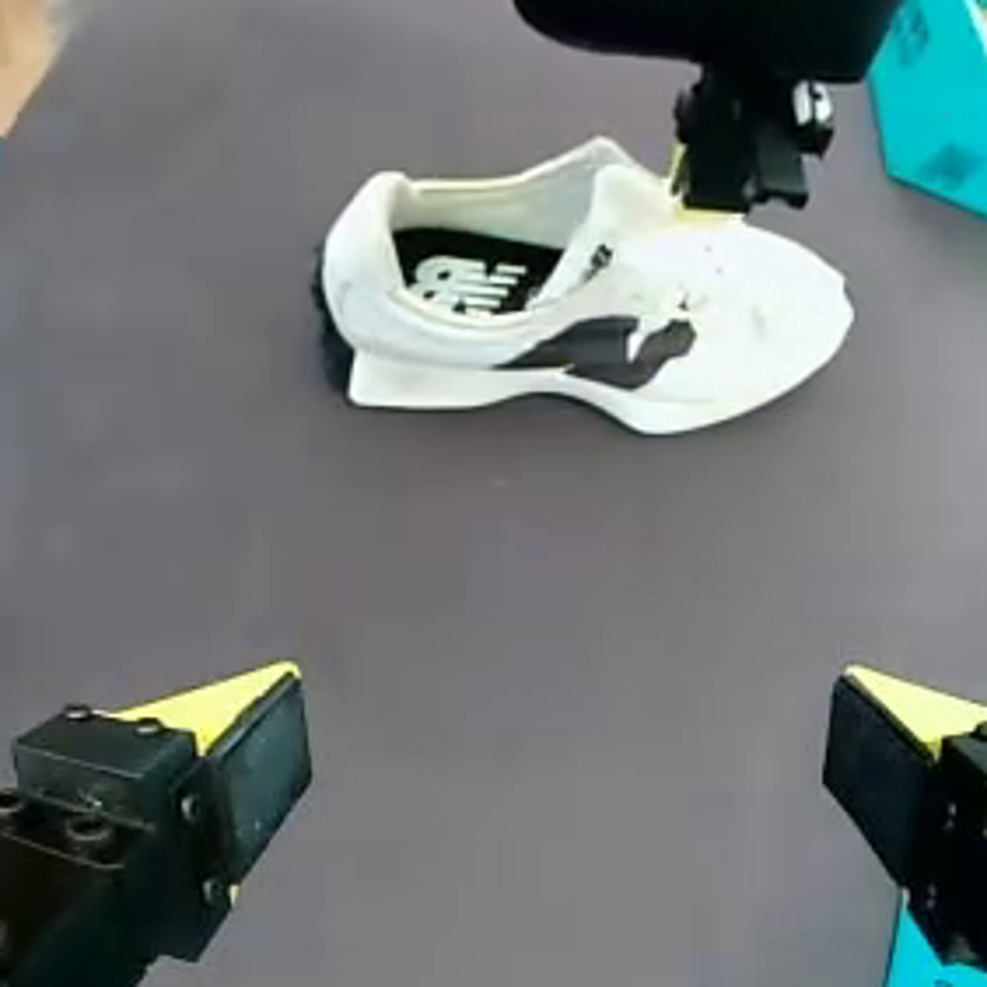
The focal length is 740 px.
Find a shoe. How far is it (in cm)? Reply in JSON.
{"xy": [593, 306], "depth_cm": 31.9}
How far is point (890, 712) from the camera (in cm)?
9.2
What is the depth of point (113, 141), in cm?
38.8
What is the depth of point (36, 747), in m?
0.063
